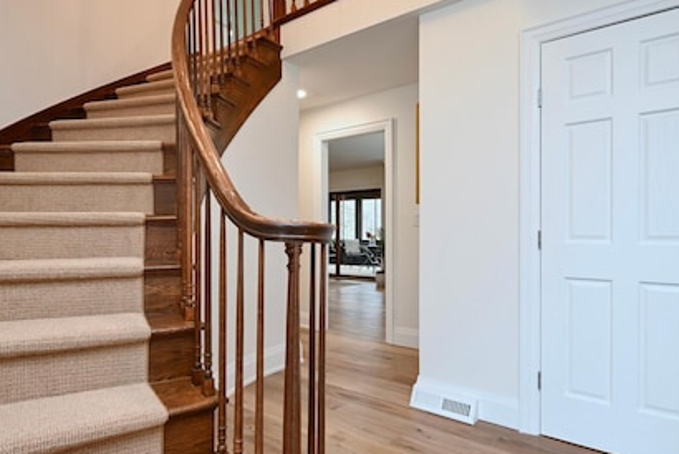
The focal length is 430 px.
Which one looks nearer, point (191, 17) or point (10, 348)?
point (10, 348)

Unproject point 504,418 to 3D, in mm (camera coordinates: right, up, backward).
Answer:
(860, -1022, -2309)

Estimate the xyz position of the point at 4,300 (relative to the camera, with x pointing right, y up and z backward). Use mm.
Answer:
(-1124, -247, -1323)

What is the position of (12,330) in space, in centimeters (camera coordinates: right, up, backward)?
(-100, -32, -121)

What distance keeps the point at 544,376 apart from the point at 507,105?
55.9 inches

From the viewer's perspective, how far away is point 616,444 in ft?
6.75

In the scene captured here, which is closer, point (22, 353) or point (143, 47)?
point (22, 353)

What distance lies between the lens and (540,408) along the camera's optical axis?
223 cm

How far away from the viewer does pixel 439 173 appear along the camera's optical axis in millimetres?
2585

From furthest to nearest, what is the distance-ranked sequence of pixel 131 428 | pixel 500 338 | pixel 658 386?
pixel 500 338 > pixel 658 386 > pixel 131 428

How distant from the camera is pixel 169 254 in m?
1.76

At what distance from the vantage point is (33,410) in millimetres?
1071

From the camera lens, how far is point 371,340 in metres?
4.12

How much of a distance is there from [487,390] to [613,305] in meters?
0.75

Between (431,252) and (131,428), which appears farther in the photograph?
(431,252)

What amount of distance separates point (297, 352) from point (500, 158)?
1.77m

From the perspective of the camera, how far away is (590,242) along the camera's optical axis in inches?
85.5

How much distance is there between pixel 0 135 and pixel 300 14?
207 cm

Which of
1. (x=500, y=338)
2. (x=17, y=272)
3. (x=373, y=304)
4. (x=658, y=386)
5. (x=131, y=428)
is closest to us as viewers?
(x=131, y=428)

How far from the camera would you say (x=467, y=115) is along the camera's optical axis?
251 centimetres

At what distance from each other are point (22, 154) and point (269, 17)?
205cm

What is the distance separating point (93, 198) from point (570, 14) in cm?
246

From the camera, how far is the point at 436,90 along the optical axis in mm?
2623
